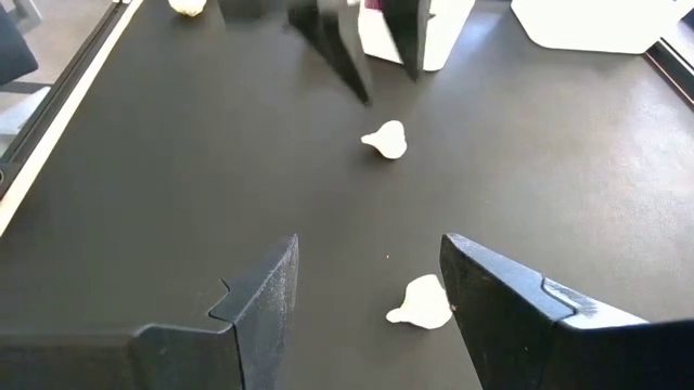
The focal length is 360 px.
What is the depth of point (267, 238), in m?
0.28
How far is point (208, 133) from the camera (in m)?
0.34
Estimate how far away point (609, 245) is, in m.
0.31
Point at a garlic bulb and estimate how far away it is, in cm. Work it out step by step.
Position in the image: (425, 312)
Edges: (407, 287), (427, 329)
Span in the image = √((427 - 407)² + (329 - 287)²) = 47 px
True span ≈ 3.1 cm
Depth = focal length × true span / span in the image = 360 × 3.1 / 47 = 23.7 cm
